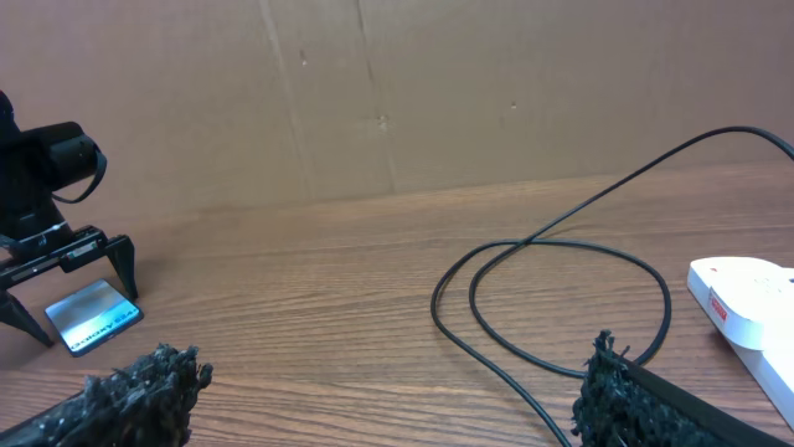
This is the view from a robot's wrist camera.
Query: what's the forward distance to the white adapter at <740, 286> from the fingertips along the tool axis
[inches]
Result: about 6.2 inches
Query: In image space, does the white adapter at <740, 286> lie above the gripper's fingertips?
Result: yes
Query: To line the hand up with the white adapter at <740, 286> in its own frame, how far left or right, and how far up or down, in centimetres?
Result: right by 23.3 centimetres / down by 8.0 centimetres
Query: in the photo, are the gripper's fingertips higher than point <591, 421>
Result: yes
